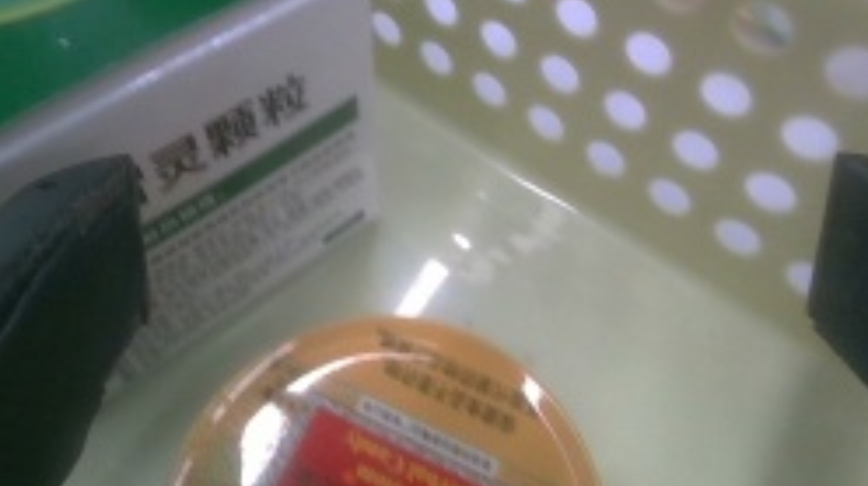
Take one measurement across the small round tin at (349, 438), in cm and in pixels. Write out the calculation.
True span ≈ 6.3 cm
Opposite edges: (190, 438), (579, 438)
Span in pixels = 579 - 190 = 389 px
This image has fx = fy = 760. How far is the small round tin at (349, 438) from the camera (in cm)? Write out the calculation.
Distance from the camera = focal length · true span / span in pixels = 760 · 6.3 / 389 = 12.3 cm
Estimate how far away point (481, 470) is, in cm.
12.0
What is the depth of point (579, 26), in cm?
14.2
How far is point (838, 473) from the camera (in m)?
0.144
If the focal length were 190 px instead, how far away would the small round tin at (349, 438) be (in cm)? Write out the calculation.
Distance from the camera = focal length · true span / span in pixels = 190 · 6.3 / 389 = 3.1 cm
